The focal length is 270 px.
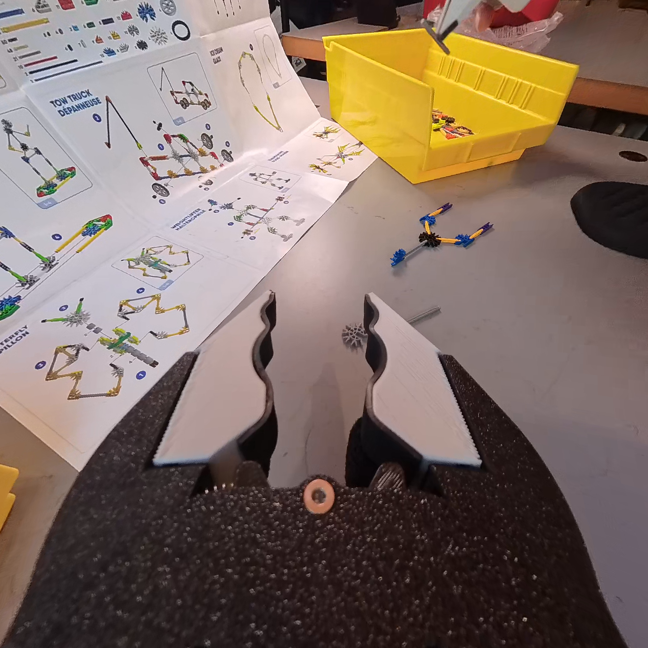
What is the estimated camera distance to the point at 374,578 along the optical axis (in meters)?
0.042

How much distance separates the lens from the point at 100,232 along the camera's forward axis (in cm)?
27.3

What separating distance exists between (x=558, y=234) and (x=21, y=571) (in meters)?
0.492

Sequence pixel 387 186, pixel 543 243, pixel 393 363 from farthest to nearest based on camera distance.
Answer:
pixel 387 186
pixel 543 243
pixel 393 363

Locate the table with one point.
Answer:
(456, 350)

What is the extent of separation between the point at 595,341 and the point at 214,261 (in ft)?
1.108

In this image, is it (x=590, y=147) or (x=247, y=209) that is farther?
(x=590, y=147)

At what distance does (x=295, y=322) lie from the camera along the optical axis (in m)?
0.228

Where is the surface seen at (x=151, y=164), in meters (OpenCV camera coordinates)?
(-0.197, -0.183, 0.311)

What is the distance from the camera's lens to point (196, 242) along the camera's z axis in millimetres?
288

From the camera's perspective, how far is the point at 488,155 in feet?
1.144

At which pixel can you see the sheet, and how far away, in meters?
(140, 175), 0.304 meters

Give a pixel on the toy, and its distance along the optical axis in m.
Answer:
(429, 238), 0.284 m

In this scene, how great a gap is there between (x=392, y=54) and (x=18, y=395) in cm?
67.1

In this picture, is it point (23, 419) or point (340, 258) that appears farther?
point (340, 258)

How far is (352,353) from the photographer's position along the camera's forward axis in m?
0.210

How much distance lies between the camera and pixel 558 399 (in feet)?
0.619

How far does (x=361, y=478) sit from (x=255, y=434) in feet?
0.390

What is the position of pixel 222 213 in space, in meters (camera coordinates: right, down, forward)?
(-0.119, -0.130, 0.319)

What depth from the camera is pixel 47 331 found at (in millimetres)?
218
